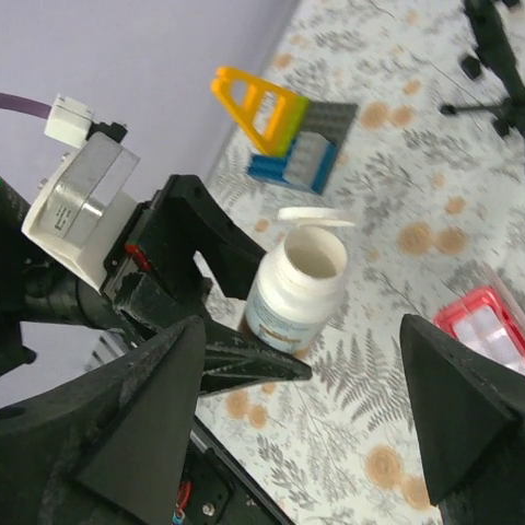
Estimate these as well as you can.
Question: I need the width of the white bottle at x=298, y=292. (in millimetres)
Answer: I'd estimate 48 millimetres.

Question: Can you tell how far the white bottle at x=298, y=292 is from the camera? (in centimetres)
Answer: 24.1 centimetres, roughly.

